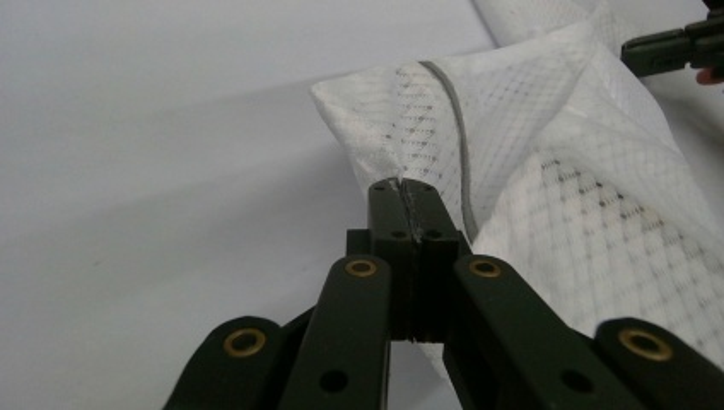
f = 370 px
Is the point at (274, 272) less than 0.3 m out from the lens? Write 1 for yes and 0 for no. 1
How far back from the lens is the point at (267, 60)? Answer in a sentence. From where the picture was taken, the point at (267, 60) is about 0.184 m away.
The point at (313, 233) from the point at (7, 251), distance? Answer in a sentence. The distance of the point at (313, 233) from the point at (7, 251) is about 0.103 m.
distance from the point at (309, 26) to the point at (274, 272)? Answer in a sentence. From the point at (309, 26) to the point at (274, 272) it is 0.135 m.
